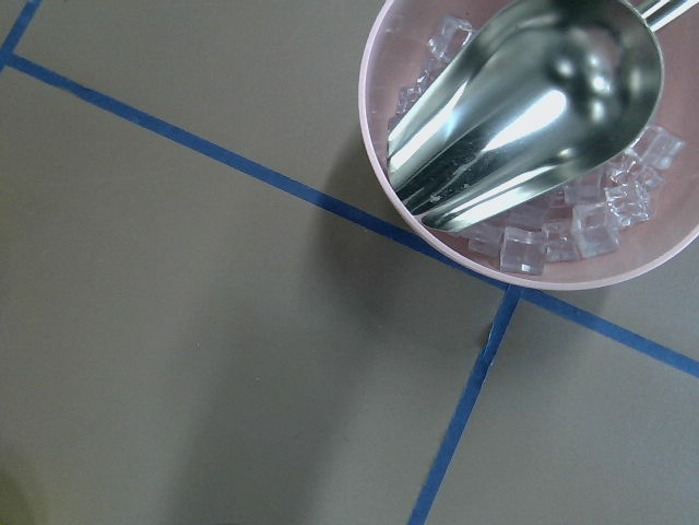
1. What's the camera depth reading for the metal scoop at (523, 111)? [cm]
Roughly 27.8 cm from the viewpoint.
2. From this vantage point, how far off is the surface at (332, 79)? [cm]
Its depth is about 36.0 cm.
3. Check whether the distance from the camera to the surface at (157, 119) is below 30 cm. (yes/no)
no
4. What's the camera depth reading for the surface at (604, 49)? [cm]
Close to 26.5 cm.
